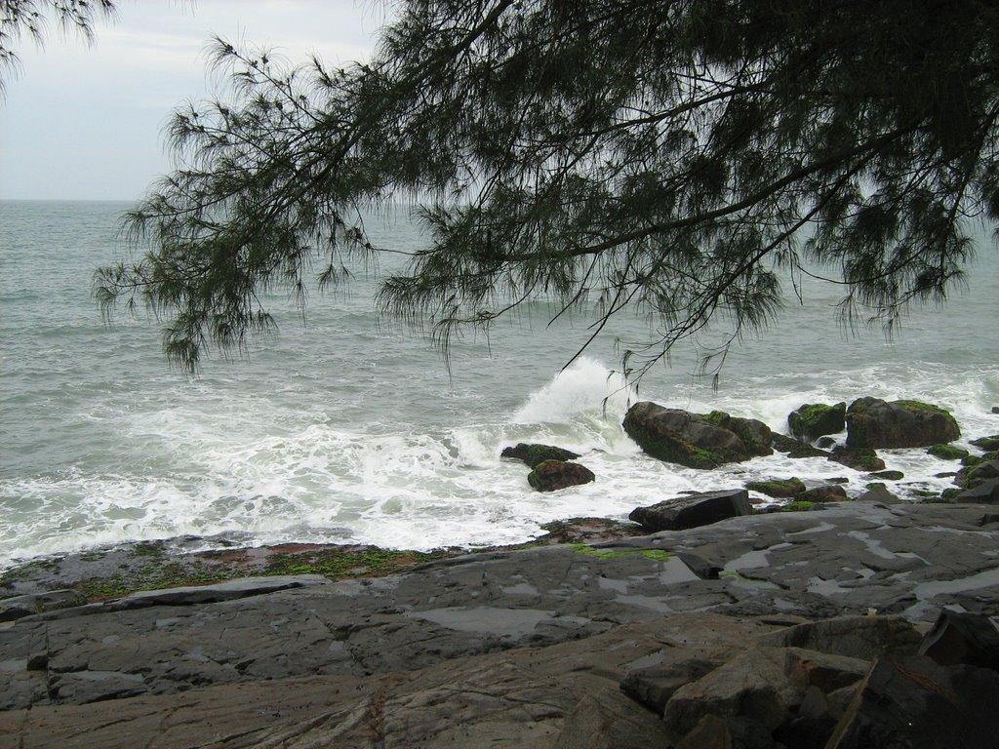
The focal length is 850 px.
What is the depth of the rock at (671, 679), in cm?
300.8
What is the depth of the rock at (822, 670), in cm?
286.5
